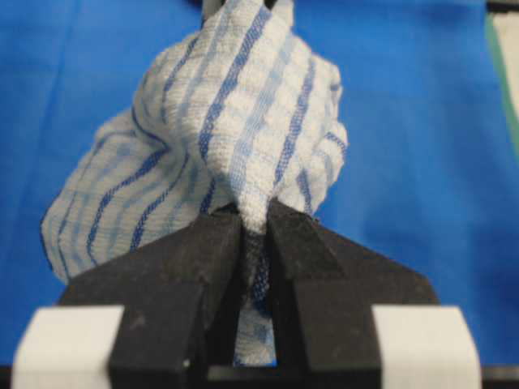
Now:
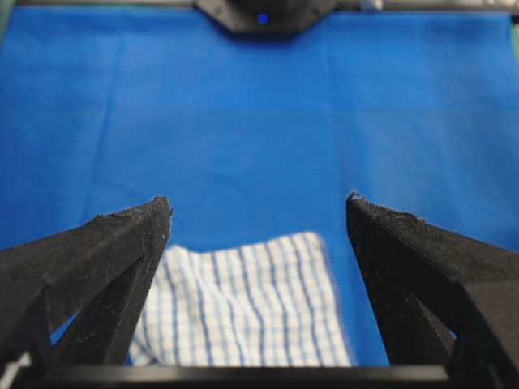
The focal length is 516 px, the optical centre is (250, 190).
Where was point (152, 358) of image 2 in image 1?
hidden
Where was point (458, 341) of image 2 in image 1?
on the gripper
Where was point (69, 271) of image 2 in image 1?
on the gripper
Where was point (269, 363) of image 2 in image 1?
hidden
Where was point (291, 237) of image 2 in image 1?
hidden
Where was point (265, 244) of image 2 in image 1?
hidden
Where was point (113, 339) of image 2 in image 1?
on the gripper
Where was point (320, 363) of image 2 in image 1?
hidden
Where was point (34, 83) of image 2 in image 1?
out of view
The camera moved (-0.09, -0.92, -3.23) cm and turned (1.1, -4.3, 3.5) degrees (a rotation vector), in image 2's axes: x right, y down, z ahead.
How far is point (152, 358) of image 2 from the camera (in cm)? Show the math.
In image 1: hidden, so can't triangulate
Depth by eye ≈ 46.4 cm
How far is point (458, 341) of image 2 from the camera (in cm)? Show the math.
In image 1: it moves with the camera, so can't triangulate
Depth by eye ≈ 9.0 cm
